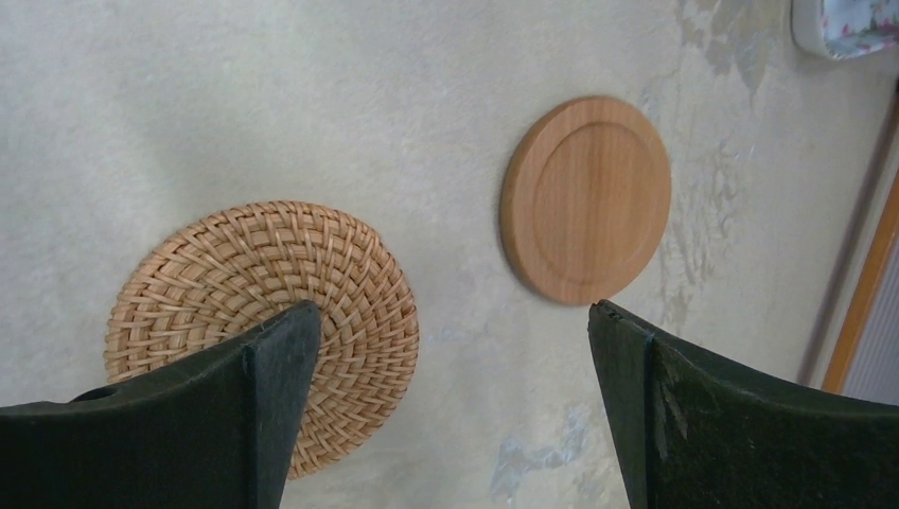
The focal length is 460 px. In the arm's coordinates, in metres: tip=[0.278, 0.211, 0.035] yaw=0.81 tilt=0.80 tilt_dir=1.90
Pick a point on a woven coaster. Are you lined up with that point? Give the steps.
Woven coaster: pixel (276, 253)
Where the gripper would land if lowered straight down: (420, 287)
Gap right in the image ≈ -0.050 m
Gap up in the image ≈ 0.018 m
Image right, in the arm's axes = (cos(yaw), sin(yaw)) = (cos(0.81), sin(0.81)) = (0.689, 0.724)
Image up, in the arm's axes = (-sin(yaw), cos(yaw)) = (-0.724, 0.689)
Move = gap right × image right + gap up × image up = -0.050 × (0.689, 0.724) + 0.018 × (-0.724, 0.689) = (-0.047, -0.024) m
Goal = tip + move = (0.278, 0.211) + (-0.047, -0.024) = (0.231, 0.187) m
Length of the move = √((-0.047)² + (-0.024)²) = 0.053 m
Lined up (within 0.02 m)? 0.053 ≥ 0.02, so no
